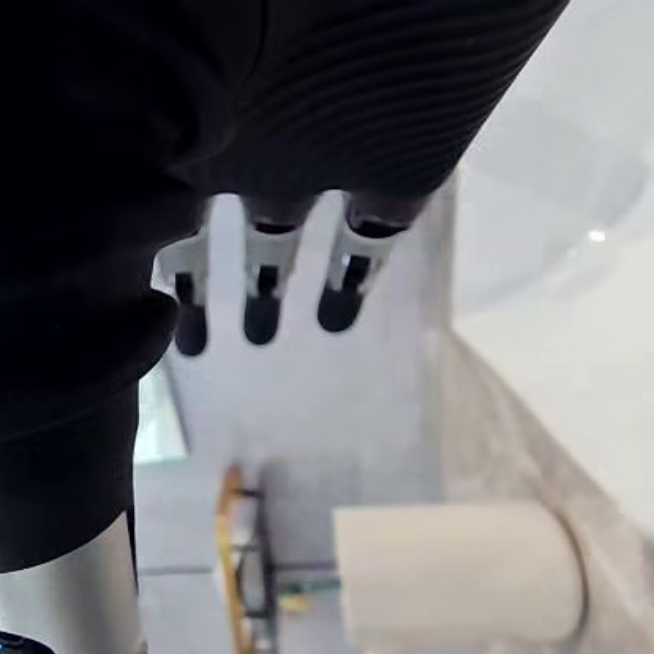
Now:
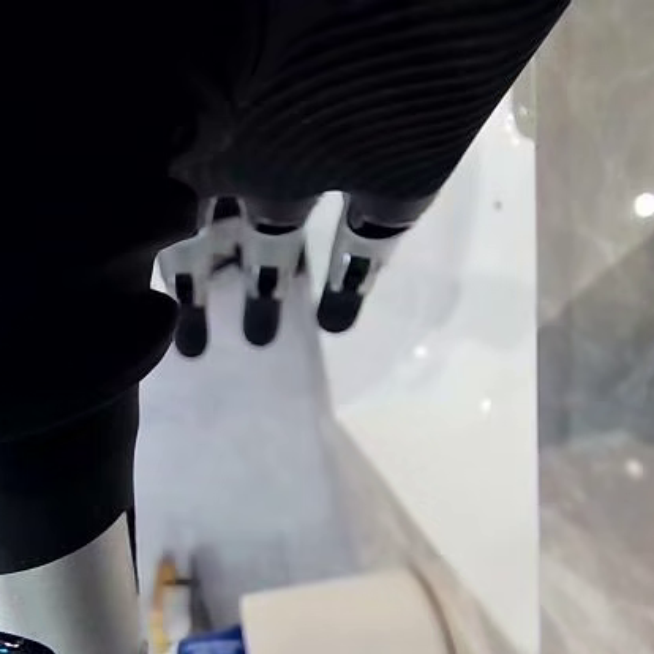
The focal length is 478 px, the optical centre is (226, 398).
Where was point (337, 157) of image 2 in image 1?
on the gripper
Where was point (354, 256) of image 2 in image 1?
on the gripper
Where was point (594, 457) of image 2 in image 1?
out of view
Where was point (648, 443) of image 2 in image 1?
out of view
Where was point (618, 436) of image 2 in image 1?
out of view
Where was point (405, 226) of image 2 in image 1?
on the gripper
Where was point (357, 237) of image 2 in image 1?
on the gripper
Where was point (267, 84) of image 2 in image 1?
on the gripper
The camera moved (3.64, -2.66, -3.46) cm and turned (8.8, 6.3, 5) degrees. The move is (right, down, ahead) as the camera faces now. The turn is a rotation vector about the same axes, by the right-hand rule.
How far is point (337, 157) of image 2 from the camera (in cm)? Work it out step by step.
Match in image 1: it moves with the camera, so can't triangulate
Estimated depth ≈ 8.2 cm
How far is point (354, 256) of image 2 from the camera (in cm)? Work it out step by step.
Match in image 1: it moves with the camera, so can't triangulate
Estimated depth ≈ 14.3 cm
